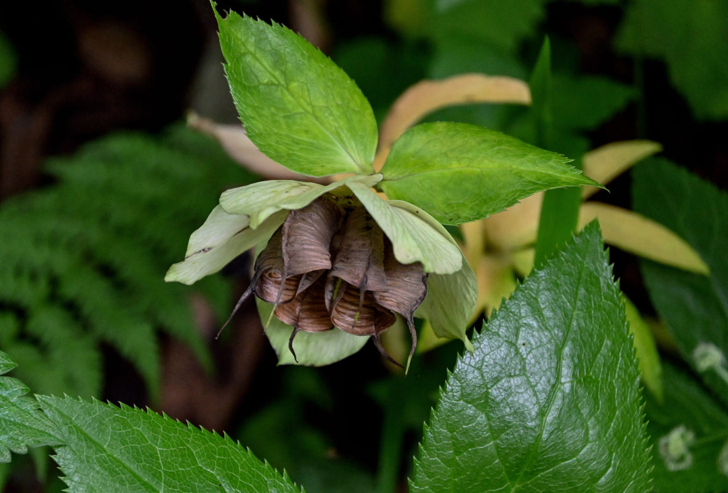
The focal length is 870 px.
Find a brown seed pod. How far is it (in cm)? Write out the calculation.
Pixel: (340, 278)
Opposite edges: (264, 249), (419, 303)
Apparent size = √((419 − 264)² + (303 − 249)²) = 164 px
True size ≈ 2.7 cm
Depth = focal length × true size / apparent size = 870 × 2.7 / 164 = 14.3 cm
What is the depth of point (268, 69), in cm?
15.1
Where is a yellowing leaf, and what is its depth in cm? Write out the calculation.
Pixel: (641, 236)
Opposite edges: (582, 207), (707, 267)
Apparent size = √((707 − 582)² + (267 − 207)²) = 139 px
True size ≈ 3.3 cm
Depth = focal length × true size / apparent size = 870 × 3.3 / 139 = 20.7 cm
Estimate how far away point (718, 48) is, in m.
0.270
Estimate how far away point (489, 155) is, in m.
0.147
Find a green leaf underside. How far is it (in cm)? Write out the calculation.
Pixel: (470, 171)
Opposite edges: (383, 168), (594, 183)
Apparent size = √((594 − 383)² + (183 − 168)²) = 212 px
True size ≈ 3.6 cm
Depth = focal length × true size / apparent size = 870 × 3.6 / 212 = 14.8 cm
